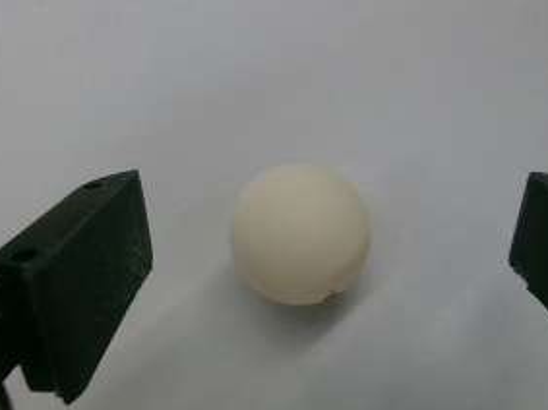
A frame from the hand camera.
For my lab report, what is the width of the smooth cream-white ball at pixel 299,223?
3.6 centimetres
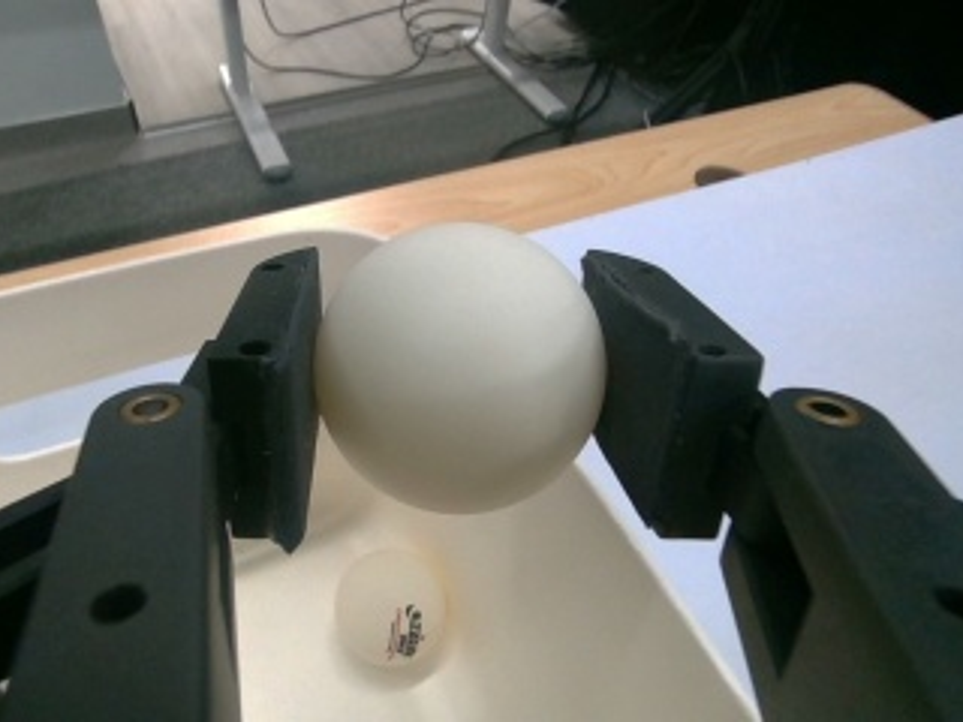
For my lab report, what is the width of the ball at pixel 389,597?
3.9 centimetres
